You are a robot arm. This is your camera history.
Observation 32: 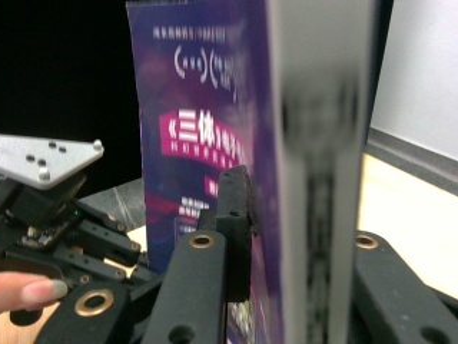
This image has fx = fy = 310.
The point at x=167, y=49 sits 16 cm from the camera.
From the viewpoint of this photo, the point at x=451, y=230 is 37 cm away.
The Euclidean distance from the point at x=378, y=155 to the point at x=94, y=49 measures 143 cm.
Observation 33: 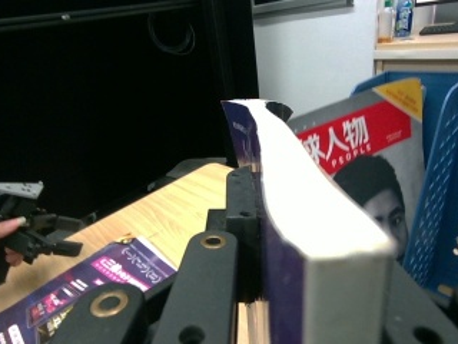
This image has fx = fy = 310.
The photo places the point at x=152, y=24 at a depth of 154 cm.
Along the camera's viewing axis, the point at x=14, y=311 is 45 cm out.
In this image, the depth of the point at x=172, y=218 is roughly 65 cm.
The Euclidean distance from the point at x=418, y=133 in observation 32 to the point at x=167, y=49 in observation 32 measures 168 cm.
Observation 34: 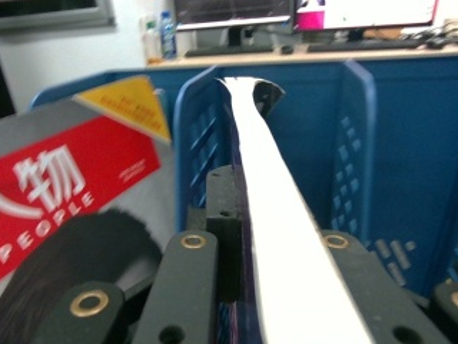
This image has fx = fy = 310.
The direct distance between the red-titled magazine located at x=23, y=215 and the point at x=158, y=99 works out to 11 cm.
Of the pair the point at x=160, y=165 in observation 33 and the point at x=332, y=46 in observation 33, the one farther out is the point at x=160, y=165 in observation 33.
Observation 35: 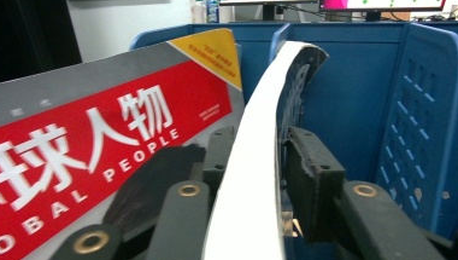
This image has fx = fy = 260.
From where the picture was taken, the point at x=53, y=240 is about 11 cm away.
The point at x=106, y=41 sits 151 cm from the camera.
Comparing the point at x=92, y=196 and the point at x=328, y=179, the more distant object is the point at x=92, y=196.
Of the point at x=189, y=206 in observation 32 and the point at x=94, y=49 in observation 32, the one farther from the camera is the point at x=94, y=49 in observation 32.
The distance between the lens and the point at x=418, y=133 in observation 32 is 152 cm.
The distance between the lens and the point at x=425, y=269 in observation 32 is 33 cm.
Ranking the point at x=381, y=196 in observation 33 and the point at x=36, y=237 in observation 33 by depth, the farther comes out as the point at x=36, y=237 in observation 33.
